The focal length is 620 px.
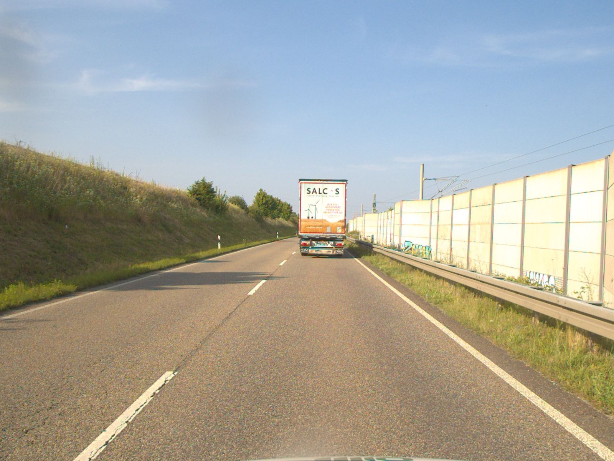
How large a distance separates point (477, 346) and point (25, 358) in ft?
18.7

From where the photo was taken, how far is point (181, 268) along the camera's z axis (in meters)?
23.8

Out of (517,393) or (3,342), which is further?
(3,342)

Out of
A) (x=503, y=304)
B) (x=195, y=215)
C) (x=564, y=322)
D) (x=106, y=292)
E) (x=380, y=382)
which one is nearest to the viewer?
(x=380, y=382)

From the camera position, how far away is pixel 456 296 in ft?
43.3

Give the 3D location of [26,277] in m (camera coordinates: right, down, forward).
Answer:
(-8.12, 1.31, 18.31)

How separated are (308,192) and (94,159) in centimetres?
1842

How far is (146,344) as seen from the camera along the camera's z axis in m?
8.35

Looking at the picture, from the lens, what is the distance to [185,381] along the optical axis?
6.31 m

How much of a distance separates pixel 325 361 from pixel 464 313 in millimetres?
4547

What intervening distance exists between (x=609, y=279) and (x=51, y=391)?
16.9 m

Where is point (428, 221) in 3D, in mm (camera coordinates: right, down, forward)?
(10150, -711, 51413)

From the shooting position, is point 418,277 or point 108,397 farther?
point 418,277

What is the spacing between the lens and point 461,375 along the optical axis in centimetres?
657

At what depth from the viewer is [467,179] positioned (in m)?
56.9

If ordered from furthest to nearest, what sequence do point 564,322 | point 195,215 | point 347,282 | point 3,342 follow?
point 195,215, point 347,282, point 3,342, point 564,322

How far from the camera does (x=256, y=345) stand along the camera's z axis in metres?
8.33

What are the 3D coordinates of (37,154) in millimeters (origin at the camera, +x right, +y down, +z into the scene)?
(-14029, -3785, 32817)

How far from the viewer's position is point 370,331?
9.55m

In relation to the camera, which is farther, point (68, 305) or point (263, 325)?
point (68, 305)

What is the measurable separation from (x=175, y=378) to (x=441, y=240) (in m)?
41.4

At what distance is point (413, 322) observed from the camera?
10386 mm

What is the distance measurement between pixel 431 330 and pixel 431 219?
138 ft
